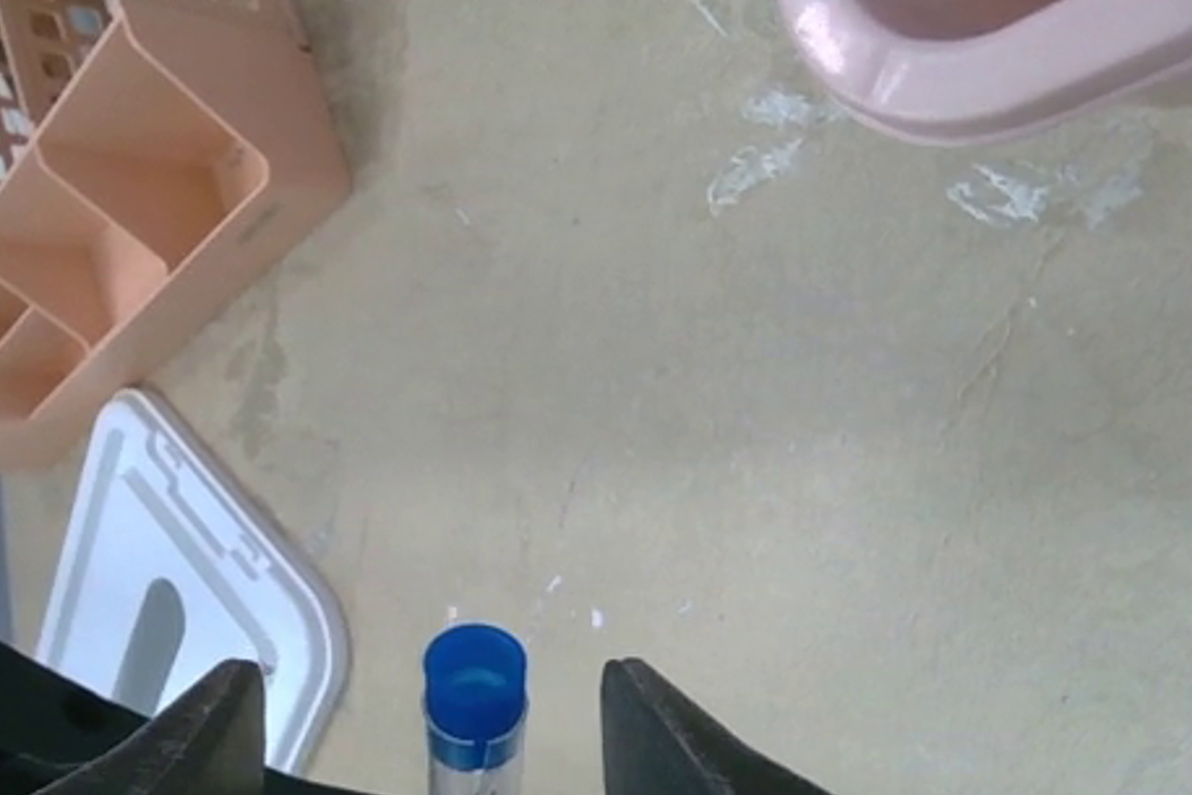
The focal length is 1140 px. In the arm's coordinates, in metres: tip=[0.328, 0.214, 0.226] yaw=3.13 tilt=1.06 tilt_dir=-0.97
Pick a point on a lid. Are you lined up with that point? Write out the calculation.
Lid: pixel (189, 590)
Where the gripper would land if it went straight down: (1022, 564)
Offset right in the picture ≈ -0.379 m
Offset up in the picture ≈ -0.039 m
Picture right, in the arm's axes = (cos(yaw), sin(yaw)) = (cos(3.13), sin(3.13)) = (-1.000, 0.012)
Picture up, in the arm's axes = (-sin(yaw), cos(yaw)) = (-0.012, -1.000)
Move = offset right * picture right + offset up * picture up = -0.379 * (-1.000, 0.012) + (-0.039) * (-0.012, -1.000) = (0.379, 0.034) m
Target = tip + move = (0.328, 0.214) + (0.379, 0.034) = (0.707, 0.248) m
Length of the move = sqrt(0.379^2 + 0.034^2) = 0.381 m
Lined up (within 0.02 m)? 0.381 >= 0.02, so no
